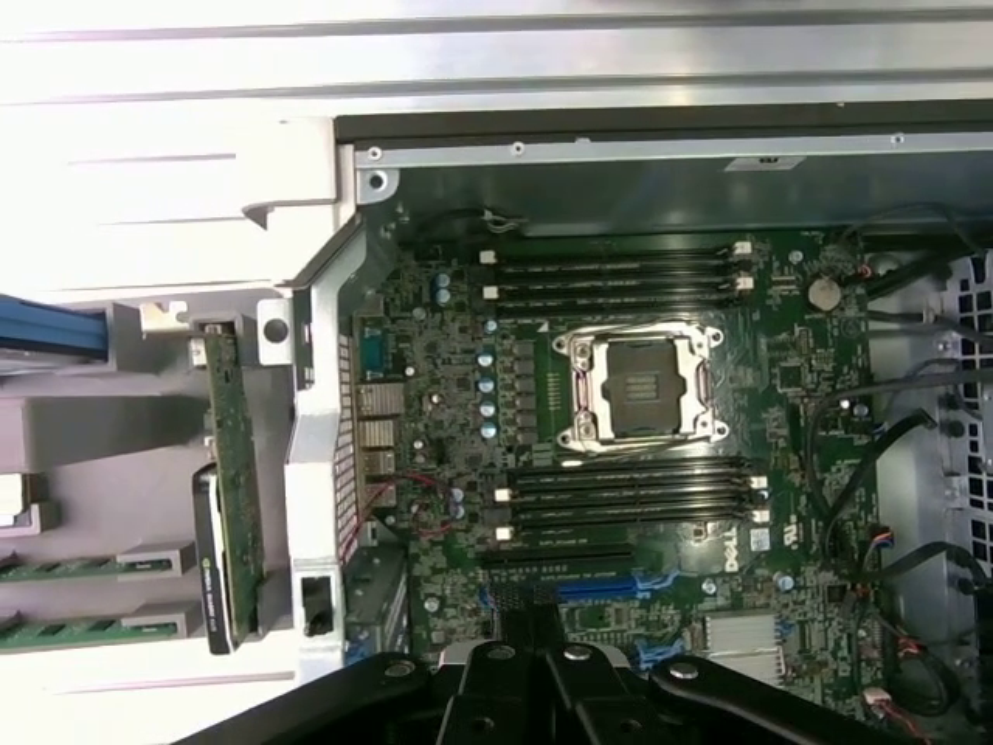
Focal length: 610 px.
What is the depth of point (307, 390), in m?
0.223
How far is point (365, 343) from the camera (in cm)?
34.8
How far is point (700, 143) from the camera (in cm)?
21.6
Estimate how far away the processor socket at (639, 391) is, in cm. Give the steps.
Real span ~ 7.2 cm
Opposite edges: (636, 325), (643, 447)
Apparent span = sqrt((643 - 636)**2 + (447 - 325)**2) = 122 px
Depth = focal length * real span / apparent span = 610 * 7.2 / 122 = 36.0 cm
